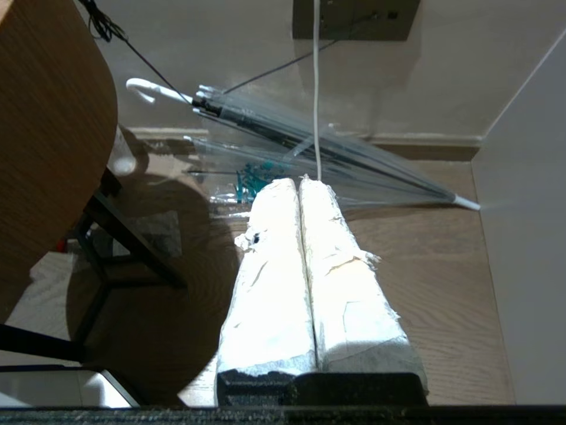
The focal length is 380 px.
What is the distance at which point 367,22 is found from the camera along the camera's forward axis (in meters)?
0.58

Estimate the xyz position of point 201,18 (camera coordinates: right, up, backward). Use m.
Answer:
(-0.125, 0.295, -0.570)

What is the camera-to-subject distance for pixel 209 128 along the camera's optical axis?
2.388 ft

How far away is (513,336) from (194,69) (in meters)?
0.75

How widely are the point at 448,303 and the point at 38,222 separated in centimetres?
72.7

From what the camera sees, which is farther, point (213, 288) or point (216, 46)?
point (213, 288)

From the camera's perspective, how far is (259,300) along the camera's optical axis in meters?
0.08

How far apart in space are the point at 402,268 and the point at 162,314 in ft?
1.61

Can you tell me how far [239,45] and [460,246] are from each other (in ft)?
1.93

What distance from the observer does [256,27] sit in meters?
0.59

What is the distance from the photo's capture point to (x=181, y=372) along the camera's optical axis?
0.69 m

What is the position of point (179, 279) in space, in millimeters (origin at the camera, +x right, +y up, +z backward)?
(-194, -125, -696)

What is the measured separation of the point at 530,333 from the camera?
2.108 feet

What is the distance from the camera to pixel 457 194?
85.5cm

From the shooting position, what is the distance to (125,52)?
2.030 feet

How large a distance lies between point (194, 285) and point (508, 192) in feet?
2.07

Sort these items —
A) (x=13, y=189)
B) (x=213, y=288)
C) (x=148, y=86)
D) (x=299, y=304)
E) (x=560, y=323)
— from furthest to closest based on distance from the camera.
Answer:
(x=213, y=288) > (x=148, y=86) > (x=560, y=323) > (x=13, y=189) > (x=299, y=304)

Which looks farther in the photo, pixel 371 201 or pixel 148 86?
pixel 371 201

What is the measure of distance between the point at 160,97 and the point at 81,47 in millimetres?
407

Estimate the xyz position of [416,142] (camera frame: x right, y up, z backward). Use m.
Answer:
(0.294, 0.154, -0.854)

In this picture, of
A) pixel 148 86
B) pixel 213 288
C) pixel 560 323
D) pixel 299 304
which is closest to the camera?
pixel 299 304

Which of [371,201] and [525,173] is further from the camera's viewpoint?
[371,201]

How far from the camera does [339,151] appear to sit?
73.0cm
